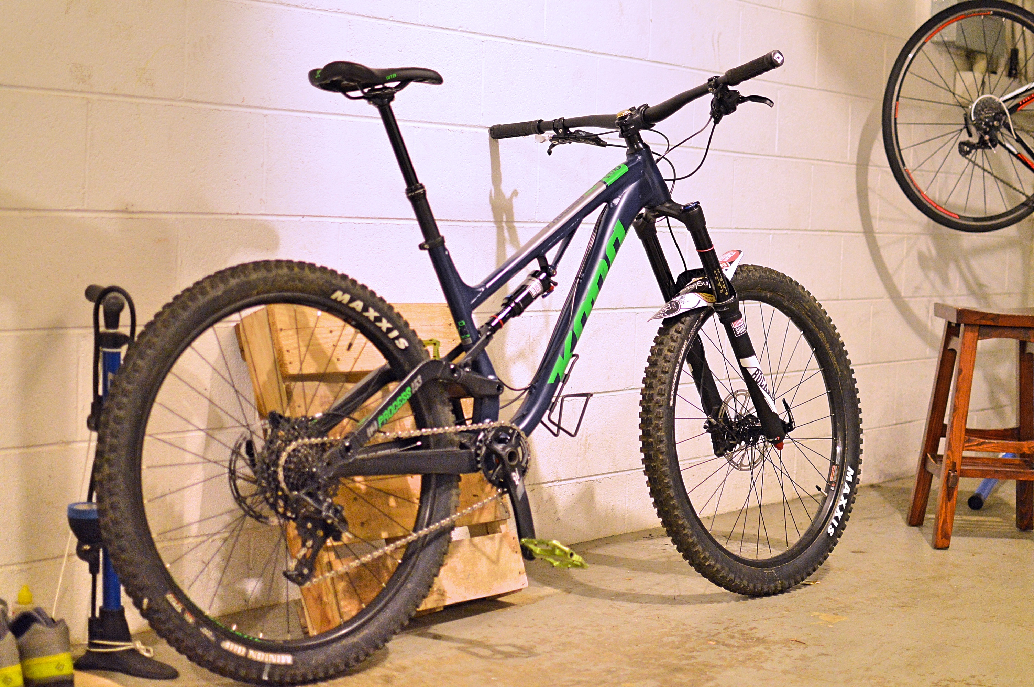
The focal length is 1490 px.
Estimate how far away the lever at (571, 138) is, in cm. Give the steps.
Endpoints: (547, 152), (607, 143)
Physical span ≈ 13.3 cm
Span in the image = √((607 - 547)² + (152 - 143)²) = 61 px
Distance = focal length × physical span / span in the image = 1490 × 13.3 / 61 = 324.9 cm
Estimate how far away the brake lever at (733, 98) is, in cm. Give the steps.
Endpoints: (710, 103), (773, 103)
Physical span ≈ 12.3 cm
Span in the image = 773 - 710 = 63 px
Distance = focal length × physical span / span in the image = 1490 × 12.3 / 63 = 290.9 cm
